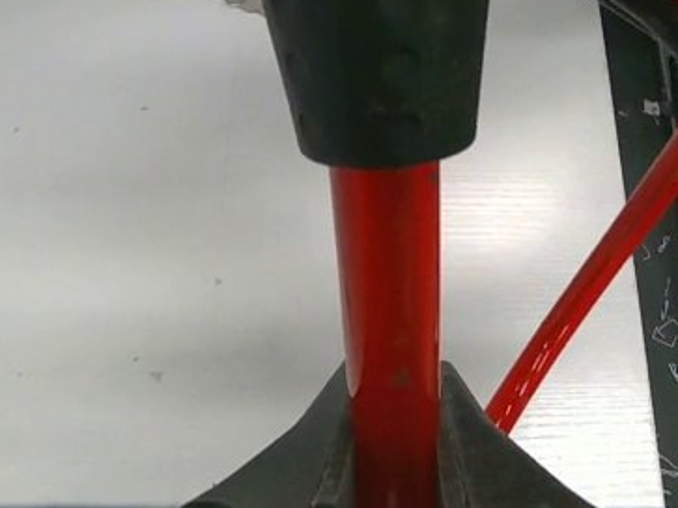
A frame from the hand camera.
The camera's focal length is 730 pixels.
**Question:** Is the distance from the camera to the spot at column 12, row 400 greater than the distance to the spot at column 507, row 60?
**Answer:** nope

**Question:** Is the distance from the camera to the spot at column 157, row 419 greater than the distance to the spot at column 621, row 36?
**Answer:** nope

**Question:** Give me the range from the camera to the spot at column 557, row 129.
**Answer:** 0.443 m

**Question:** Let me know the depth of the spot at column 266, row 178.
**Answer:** 0.444 m

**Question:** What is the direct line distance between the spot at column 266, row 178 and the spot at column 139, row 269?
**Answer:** 0.090 m

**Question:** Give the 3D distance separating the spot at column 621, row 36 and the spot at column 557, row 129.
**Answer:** 0.101 m

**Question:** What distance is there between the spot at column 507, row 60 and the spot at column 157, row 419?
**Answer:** 0.303 m

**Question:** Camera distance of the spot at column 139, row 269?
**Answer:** 0.427 m

